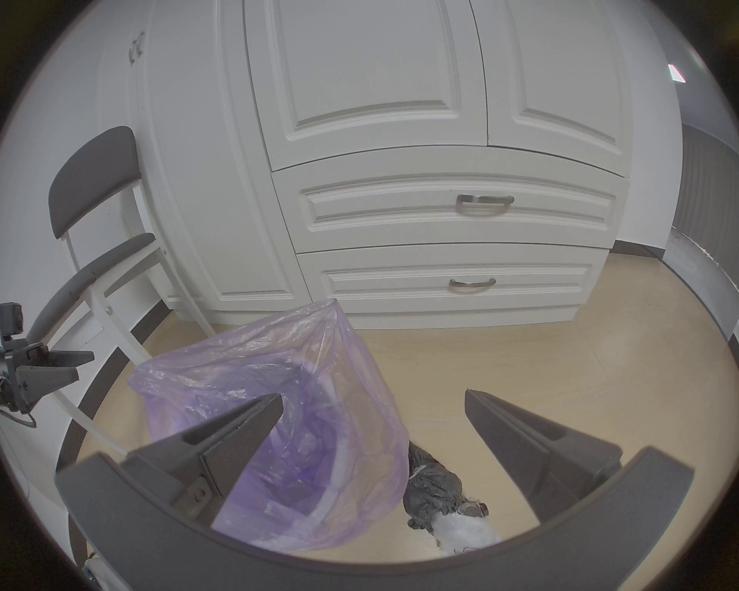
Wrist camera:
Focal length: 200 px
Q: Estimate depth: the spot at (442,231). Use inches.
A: About 14.4 in
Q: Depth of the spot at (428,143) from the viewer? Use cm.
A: About 27.5 cm
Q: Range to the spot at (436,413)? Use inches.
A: About 14.3 in
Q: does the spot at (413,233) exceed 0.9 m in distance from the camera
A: No
